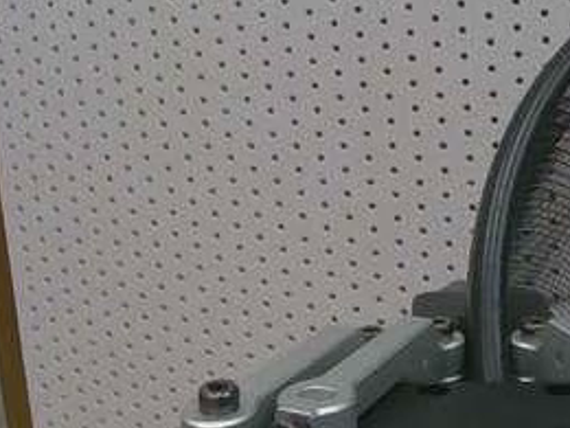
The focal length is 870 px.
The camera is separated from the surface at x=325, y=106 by 562 mm.
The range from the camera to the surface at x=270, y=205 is 601 mm.
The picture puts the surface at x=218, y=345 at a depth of 656 mm.
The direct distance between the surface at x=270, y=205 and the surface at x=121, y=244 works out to 136 mm.
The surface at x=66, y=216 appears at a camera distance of 693 mm.
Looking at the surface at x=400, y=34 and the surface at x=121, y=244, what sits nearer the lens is the surface at x=400, y=34.
